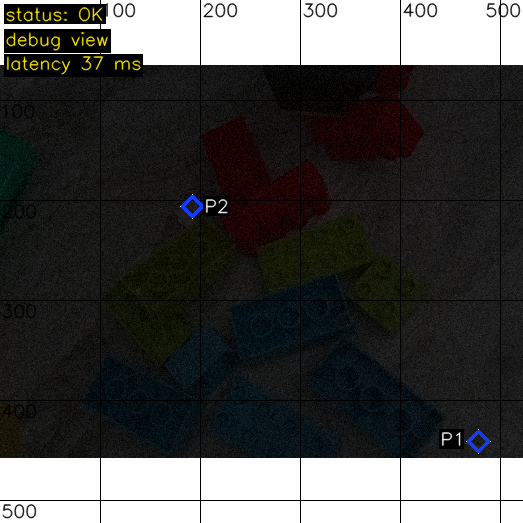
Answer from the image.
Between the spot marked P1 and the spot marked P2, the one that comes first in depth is the spot marked P1.
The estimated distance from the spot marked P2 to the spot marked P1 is 8.7 inches.
